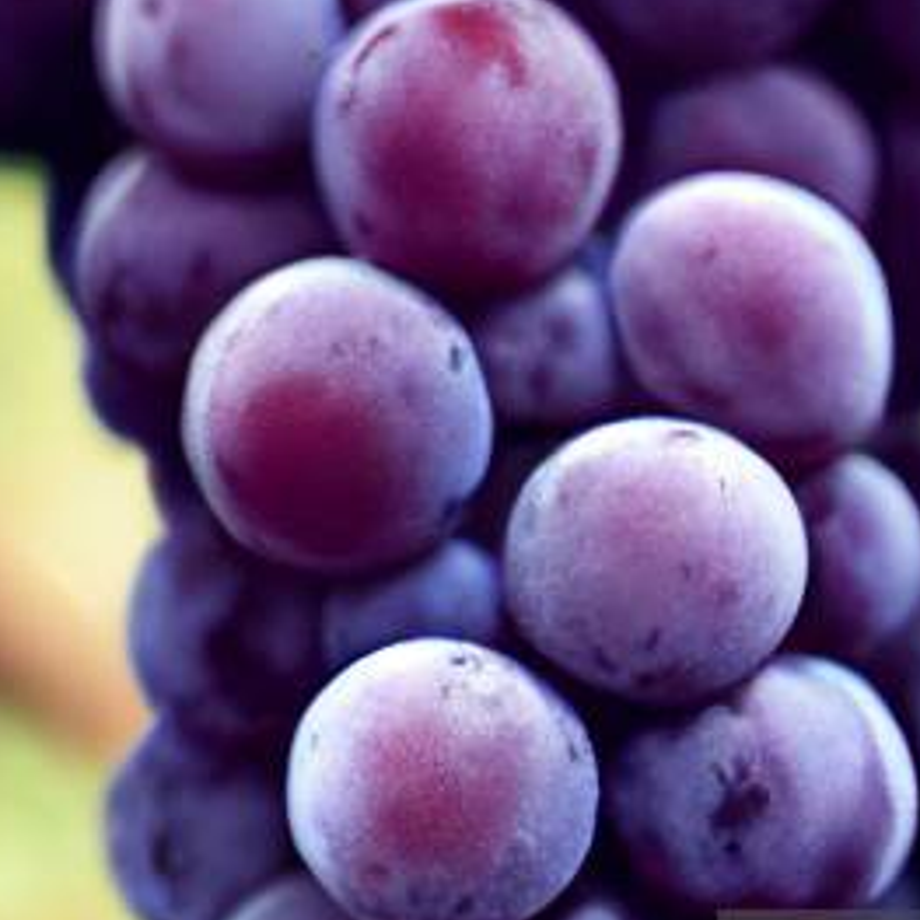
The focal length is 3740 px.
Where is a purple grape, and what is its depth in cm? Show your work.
Location: (337, 418)
Edges: (260, 281), (414, 554)
Span in pixels = √((414 - 260)² + (554 - 281)²) = 313 px
Physical span ≈ 1.9 cm
Depth = focal length × physical span / span in pixels = 3740 × 1.9 / 313 = 22.7 cm
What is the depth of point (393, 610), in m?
0.23
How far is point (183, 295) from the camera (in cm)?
24.4
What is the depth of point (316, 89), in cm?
24.3
